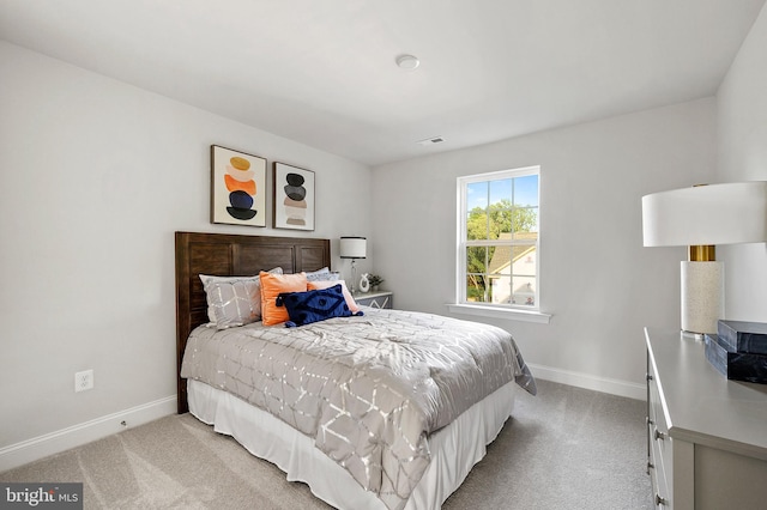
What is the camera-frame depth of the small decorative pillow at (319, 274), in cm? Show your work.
Opposite edges: (306, 278), (330, 271)
Actual size parallel to the image plane ≈ 24.4 cm
Apparent size = √((330 - 306)² + (278 - 271)²) = 25 px
Focal length ≈ 350 px
Distance from the camera = focal length × actual size / apparent size = 350 × 24.4 / 25 = 341.6 cm
